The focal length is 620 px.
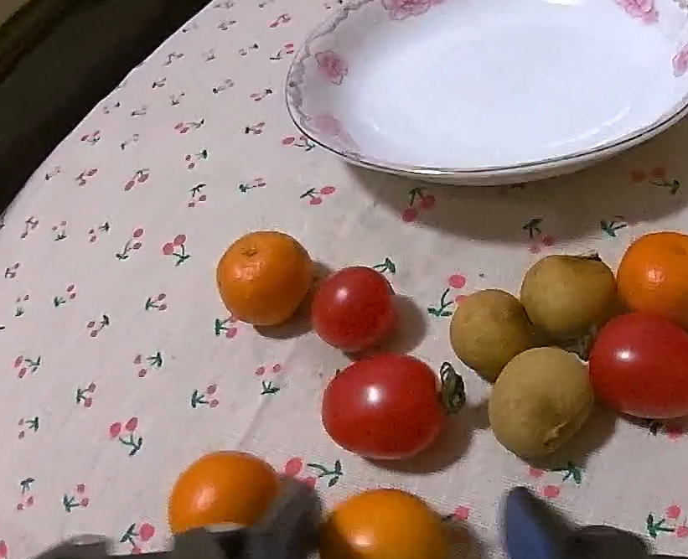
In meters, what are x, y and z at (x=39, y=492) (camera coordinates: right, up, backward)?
(-0.126, -0.082, -0.222)

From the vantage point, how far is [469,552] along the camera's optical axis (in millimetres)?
159

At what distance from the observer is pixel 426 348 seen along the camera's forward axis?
0.20m

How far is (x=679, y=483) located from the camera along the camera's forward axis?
0.15 meters

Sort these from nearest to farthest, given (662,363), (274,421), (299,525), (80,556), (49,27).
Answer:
(80,556) < (299,525) < (662,363) < (274,421) < (49,27)

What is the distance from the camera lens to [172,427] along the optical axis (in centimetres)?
22.0

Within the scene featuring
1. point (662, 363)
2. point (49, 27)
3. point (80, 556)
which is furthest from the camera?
point (49, 27)

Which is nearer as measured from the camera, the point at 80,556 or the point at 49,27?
the point at 80,556

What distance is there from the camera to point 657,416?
0.506 ft

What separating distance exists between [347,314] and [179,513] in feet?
0.26

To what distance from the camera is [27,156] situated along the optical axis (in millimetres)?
401

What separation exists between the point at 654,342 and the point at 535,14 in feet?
0.69

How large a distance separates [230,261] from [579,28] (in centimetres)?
20.3

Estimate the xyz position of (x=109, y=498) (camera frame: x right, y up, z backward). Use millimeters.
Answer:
(-89, -78, -209)

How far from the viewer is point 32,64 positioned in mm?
394

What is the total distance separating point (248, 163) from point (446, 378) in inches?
6.44

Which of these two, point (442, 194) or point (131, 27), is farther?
point (131, 27)

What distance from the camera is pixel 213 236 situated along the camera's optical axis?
27.5cm

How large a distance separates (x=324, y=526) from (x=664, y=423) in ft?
0.34

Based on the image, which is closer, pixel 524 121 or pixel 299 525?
pixel 299 525

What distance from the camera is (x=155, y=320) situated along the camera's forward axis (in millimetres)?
256

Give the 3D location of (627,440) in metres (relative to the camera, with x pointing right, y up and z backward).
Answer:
(0.082, -0.045, -0.163)

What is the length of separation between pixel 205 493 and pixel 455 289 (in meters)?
0.11
